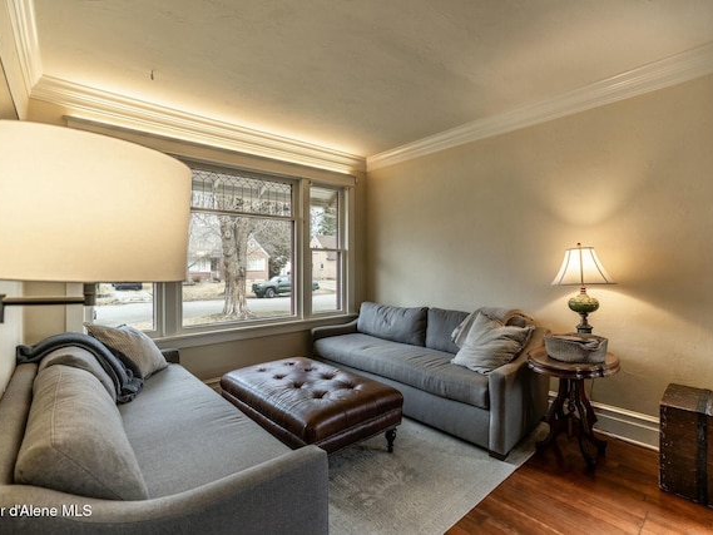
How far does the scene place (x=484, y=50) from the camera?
7.13ft

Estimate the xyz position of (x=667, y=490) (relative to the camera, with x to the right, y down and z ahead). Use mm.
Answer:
(1714, 1229, 1957)

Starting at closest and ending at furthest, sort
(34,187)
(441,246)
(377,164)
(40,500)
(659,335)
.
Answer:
1. (34,187)
2. (40,500)
3. (659,335)
4. (441,246)
5. (377,164)

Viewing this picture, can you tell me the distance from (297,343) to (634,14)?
3.66m

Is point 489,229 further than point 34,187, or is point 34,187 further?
point 489,229

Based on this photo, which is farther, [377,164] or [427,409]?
[377,164]

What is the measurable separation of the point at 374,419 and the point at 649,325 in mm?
1994

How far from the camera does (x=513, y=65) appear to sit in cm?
234

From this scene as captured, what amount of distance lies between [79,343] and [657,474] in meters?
3.46

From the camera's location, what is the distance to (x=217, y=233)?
3496 millimetres

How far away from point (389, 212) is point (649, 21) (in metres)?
2.72

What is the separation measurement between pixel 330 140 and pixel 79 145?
341cm

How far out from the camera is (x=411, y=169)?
4027mm

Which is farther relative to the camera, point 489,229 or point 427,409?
point 489,229

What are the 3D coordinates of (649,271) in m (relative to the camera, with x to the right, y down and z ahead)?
(2.01, 0.03, 2.43)

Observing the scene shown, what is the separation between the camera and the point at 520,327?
9.11 ft

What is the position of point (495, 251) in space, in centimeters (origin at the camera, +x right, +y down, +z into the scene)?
(127, -15, 327)

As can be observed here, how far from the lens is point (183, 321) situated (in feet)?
10.9

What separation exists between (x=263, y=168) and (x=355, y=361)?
210 cm

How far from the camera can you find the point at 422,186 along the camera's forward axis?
12.8ft

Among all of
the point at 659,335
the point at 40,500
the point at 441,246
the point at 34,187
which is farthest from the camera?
the point at 441,246

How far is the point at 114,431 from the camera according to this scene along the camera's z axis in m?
1.17

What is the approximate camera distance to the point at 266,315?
12.6ft
